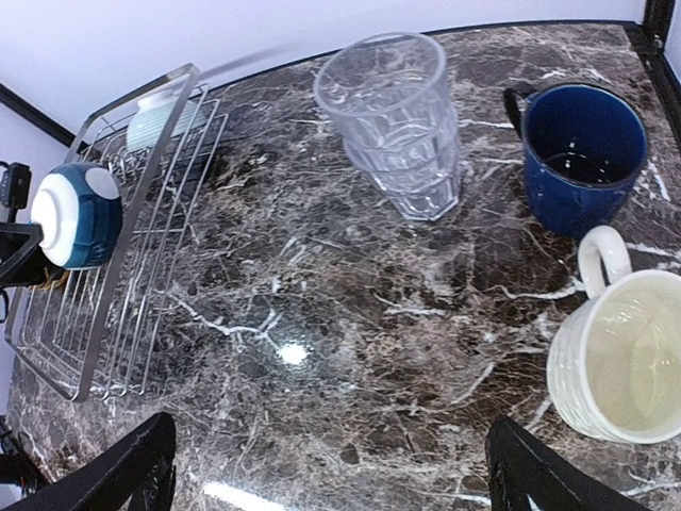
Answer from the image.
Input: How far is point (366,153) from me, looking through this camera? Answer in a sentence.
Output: I'd say 22.7 centimeters.
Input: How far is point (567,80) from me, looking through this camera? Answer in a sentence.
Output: I'd say 28.7 centimeters.
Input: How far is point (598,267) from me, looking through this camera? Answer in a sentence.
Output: I'd say 20.8 centimeters.
